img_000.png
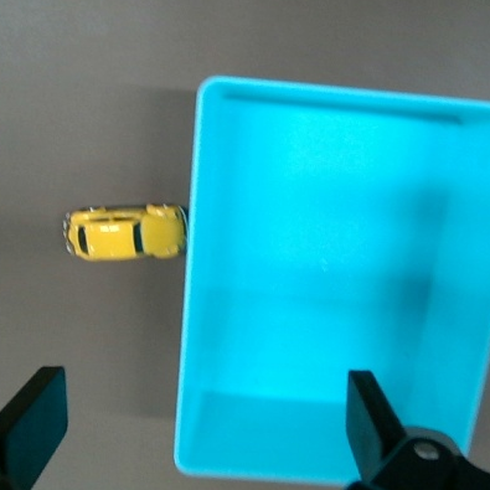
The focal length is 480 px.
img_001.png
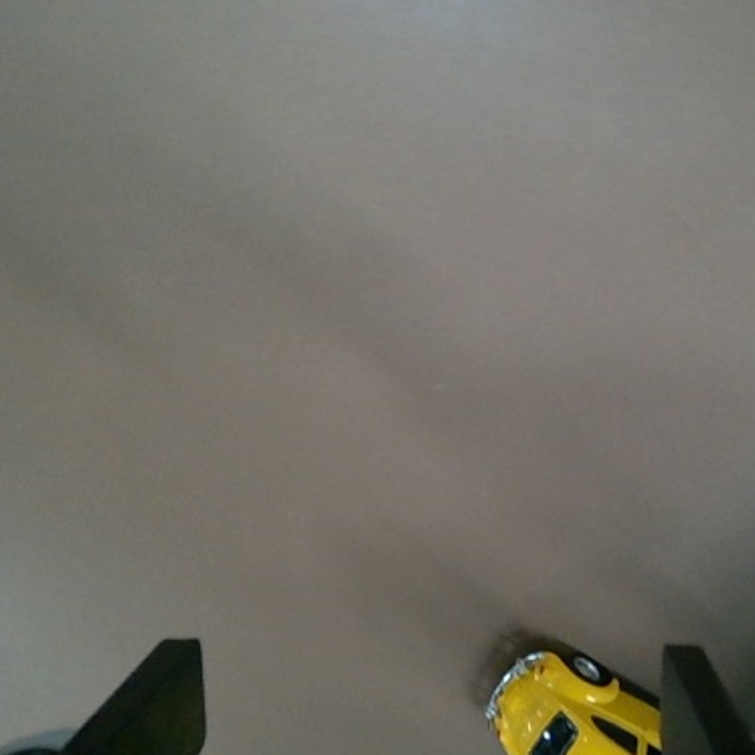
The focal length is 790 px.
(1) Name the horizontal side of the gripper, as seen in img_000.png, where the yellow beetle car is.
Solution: left
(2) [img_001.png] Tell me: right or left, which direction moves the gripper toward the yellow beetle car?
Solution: right
